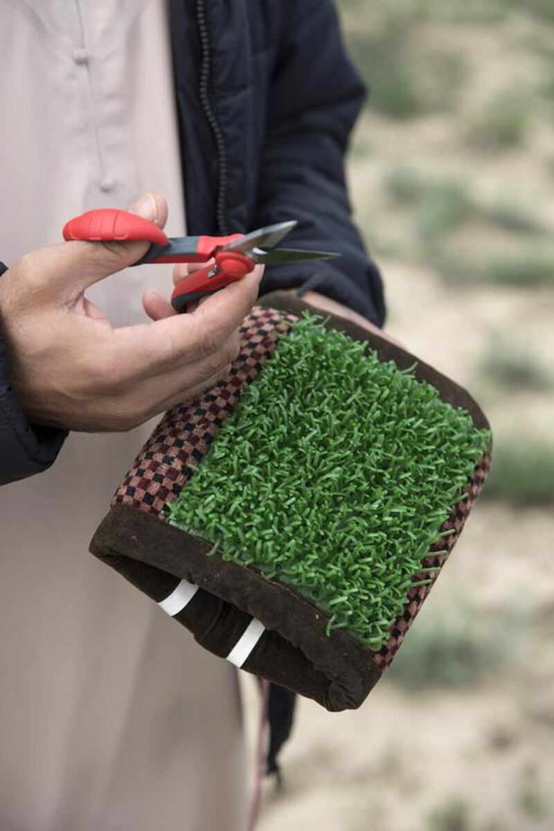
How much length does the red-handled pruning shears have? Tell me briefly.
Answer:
Around 0.160 m, longest side.
